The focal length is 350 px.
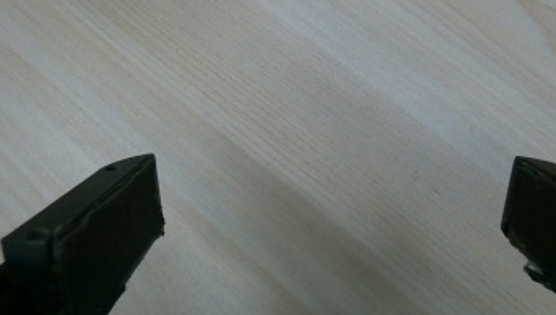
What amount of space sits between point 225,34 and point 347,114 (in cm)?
6.1

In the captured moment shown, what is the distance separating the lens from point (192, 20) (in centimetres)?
15.0

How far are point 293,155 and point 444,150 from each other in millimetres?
58

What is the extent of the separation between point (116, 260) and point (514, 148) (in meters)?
0.136

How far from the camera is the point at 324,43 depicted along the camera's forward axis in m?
0.142

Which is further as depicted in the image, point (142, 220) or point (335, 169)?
point (335, 169)

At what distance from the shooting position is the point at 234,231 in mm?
135

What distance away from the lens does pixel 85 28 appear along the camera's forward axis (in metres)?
0.155

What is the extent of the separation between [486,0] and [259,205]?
125 mm

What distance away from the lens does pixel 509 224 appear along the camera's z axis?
0.084 meters

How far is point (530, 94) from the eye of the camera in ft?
0.426

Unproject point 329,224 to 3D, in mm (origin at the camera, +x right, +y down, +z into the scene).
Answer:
(19, 25, 132)

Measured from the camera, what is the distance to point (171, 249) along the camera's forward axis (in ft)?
0.449

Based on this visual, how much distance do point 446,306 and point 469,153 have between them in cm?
5.6

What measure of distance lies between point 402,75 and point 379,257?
7.1 cm

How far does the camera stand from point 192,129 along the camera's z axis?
0.470 ft

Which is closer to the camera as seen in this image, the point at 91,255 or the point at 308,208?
the point at 91,255

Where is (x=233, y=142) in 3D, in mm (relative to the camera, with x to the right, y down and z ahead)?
(-17, -6, 140)

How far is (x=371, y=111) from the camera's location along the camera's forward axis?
0.136 meters

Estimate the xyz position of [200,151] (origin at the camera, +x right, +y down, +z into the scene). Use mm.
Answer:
(-30, -2, 141)

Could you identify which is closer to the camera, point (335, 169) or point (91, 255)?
point (91, 255)
